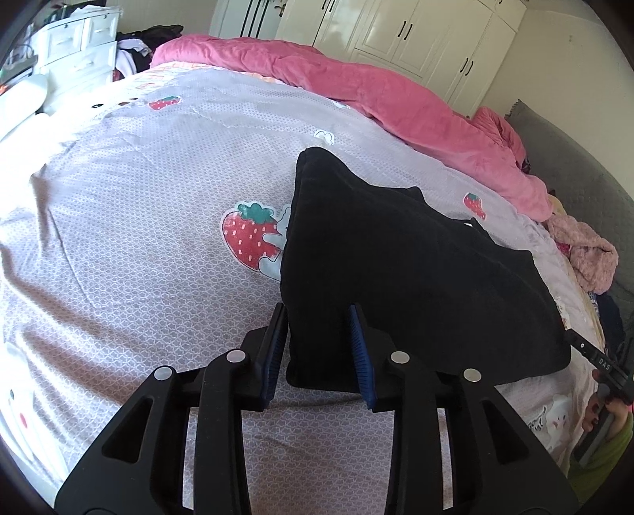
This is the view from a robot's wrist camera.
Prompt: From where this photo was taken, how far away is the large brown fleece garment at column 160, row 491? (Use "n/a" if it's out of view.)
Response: n/a

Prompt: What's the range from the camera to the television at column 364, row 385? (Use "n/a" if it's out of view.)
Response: n/a

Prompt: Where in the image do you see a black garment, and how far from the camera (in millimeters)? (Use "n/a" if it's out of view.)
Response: column 400, row 273, 183 millimetres

